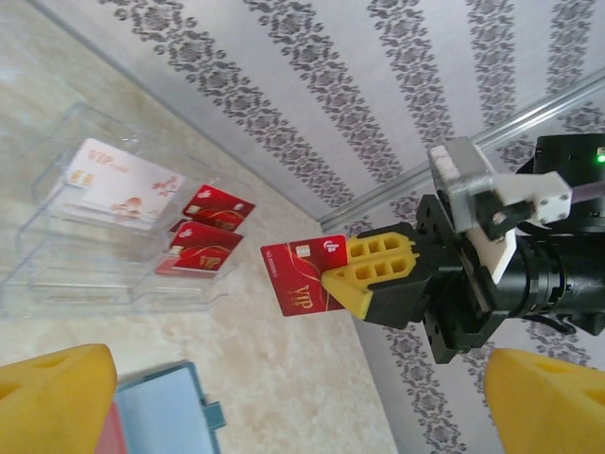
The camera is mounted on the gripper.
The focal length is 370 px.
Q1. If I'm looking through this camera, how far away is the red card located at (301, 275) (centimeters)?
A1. 25.2 centimeters.

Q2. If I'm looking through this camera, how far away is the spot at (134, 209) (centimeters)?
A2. 27.9 centimeters.

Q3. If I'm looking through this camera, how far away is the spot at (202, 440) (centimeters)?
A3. 29.5 centimeters.

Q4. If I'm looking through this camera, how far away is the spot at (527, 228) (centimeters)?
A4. 26.2 centimeters.

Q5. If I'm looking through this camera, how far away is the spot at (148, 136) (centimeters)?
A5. 45.4 centimeters.

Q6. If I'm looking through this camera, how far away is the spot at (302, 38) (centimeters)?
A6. 53.9 centimeters.

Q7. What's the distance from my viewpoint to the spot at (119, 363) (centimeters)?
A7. 28.0 centimeters.

